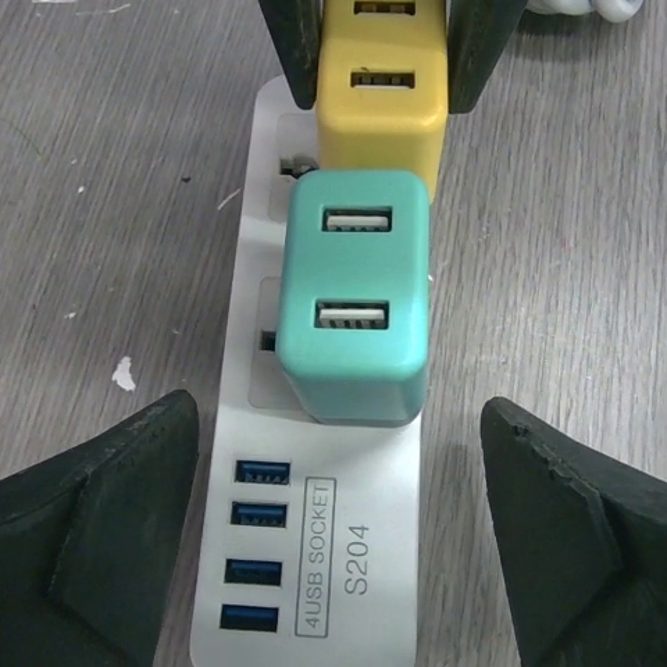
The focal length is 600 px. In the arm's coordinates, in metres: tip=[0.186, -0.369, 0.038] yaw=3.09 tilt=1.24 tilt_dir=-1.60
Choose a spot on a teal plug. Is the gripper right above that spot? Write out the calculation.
Teal plug: pixel (355, 295)
Where the gripper would land: (338, 409)
Offset right in the picture ~ 0.007 m
Offset up in the picture ~ 0.005 m
Picture right, in the arm's axes = (cos(yaw), sin(yaw)) = (cos(3.09), sin(3.09)) = (-0.999, 0.052)
Picture up, in the arm's axes = (-sin(yaw), cos(yaw)) = (-0.052, -0.999)
Move = offset right * picture right + offset up * picture up = 0.007 * (-0.999, 0.052) + 0.005 * (-0.052, -0.999) = (-0.007, -0.005) m
Goal = tip + move = (0.186, -0.369) + (-0.007, -0.005) = (0.179, -0.374) m
Distance to move = sqrt((-0.007)**2 + (-0.005)**2) = 0.009 m
Lined up (within 0.02 m)? 0.009 < 0.02, so yes
